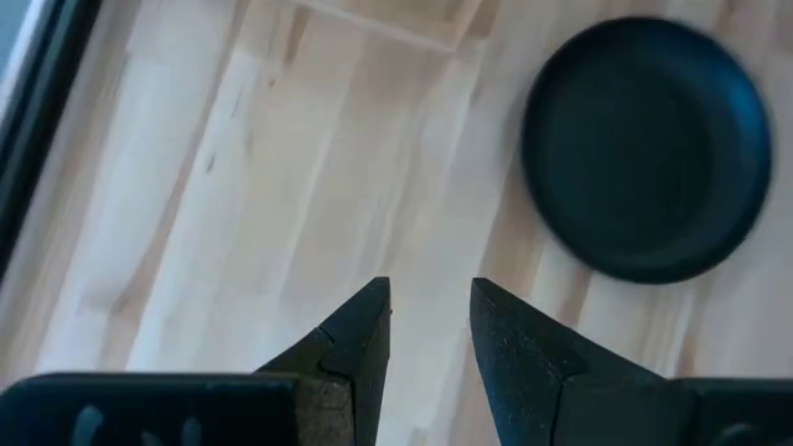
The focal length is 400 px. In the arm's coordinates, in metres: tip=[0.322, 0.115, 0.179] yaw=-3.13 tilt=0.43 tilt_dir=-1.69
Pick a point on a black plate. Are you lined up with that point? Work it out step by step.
Black plate: pixel (646, 149)
Spot straight below the gripper: (398, 271)
Error right in the picture ≈ 0.194 m
Error up in the picture ≈ 0.094 m
Picture right, in the arm's axes = (cos(yaw), sin(yaw)) = (cos(-3.13), sin(-3.13)) = (-1.000, -0.012)
Picture up, in the arm's axes = (-sin(yaw), cos(yaw)) = (0.012, -1.000)
Move = error right * picture right + error up * picture up = 0.194 * (-1.000, -0.012) + 0.094 * (0.012, -1.000) = (-0.193, -0.096) m
Goal = tip + move = (0.322, 0.115) + (-0.193, -0.096) = (0.129, 0.019) m
Distance to move = sqrt((-0.193)^2 + (-0.096)^2) = 0.216 m
Lined up (within 0.02 m)? 0.216 >= 0.02, so no
